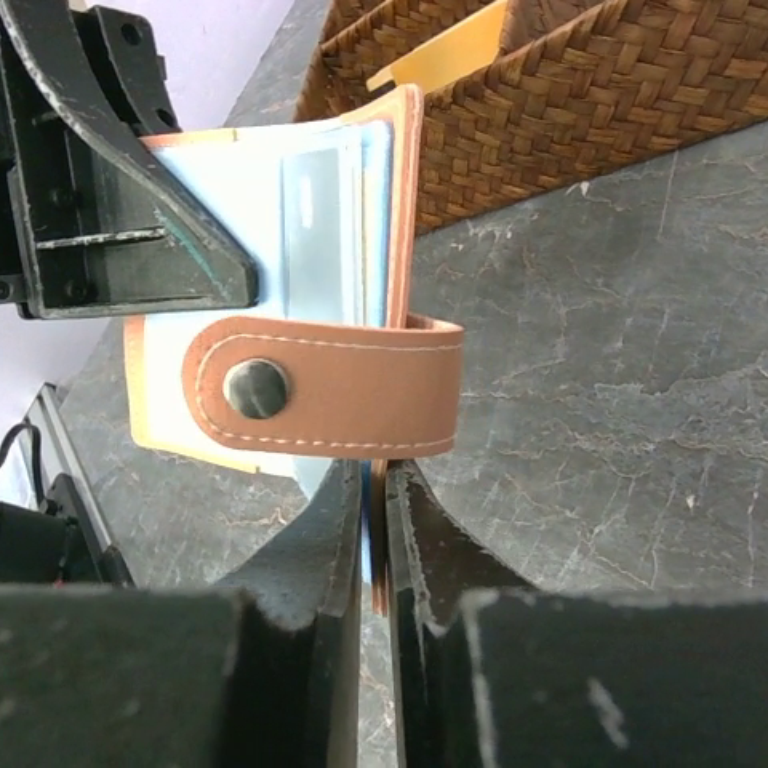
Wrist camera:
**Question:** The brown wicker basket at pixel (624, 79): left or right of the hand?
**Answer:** right

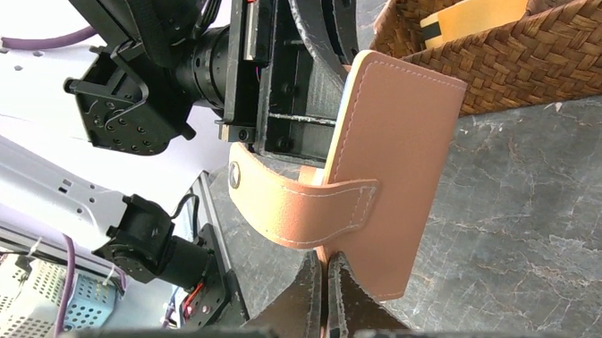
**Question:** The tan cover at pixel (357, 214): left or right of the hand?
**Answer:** right

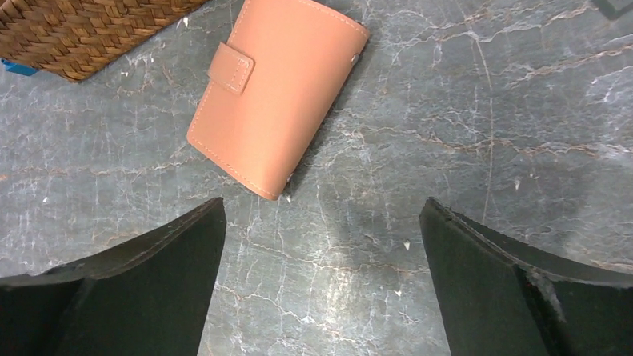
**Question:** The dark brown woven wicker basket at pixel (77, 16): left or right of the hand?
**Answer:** left

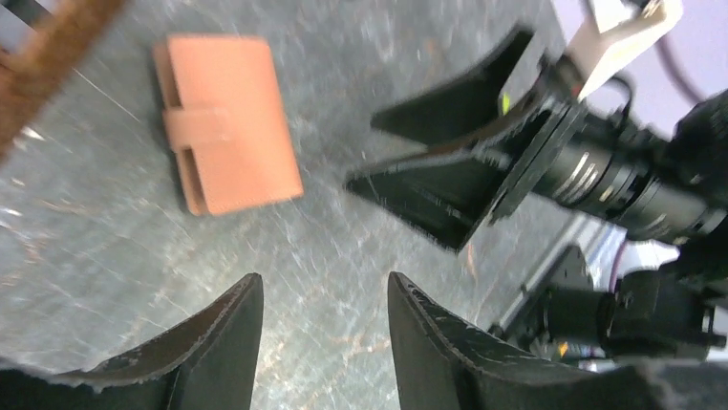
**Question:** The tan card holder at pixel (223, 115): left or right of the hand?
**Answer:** left

